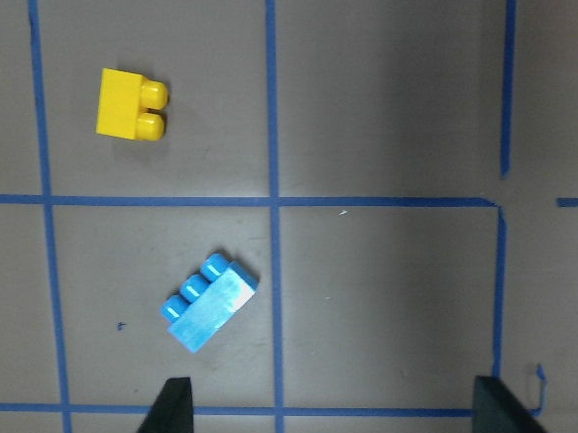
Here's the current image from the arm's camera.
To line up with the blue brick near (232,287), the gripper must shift left.
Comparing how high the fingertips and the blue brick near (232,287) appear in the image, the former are lower.
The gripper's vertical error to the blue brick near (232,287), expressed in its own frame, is 4.6 cm down.
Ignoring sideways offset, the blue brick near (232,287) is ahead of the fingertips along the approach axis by 30.3 cm.
